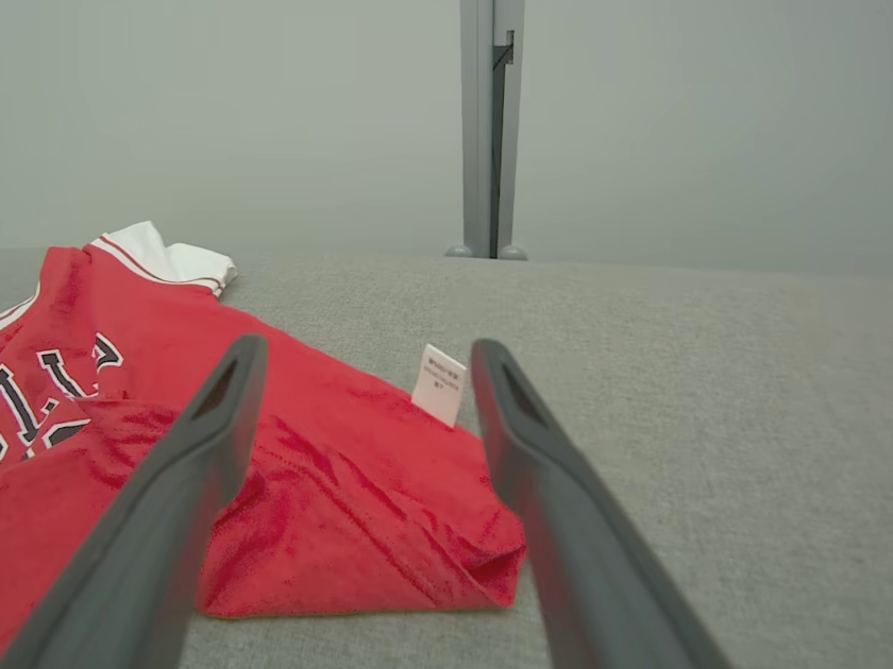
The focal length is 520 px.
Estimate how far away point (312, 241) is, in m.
0.779
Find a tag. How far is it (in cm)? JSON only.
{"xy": [436, 396], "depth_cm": 23.4}
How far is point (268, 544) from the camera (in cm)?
18.5
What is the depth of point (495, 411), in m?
0.089
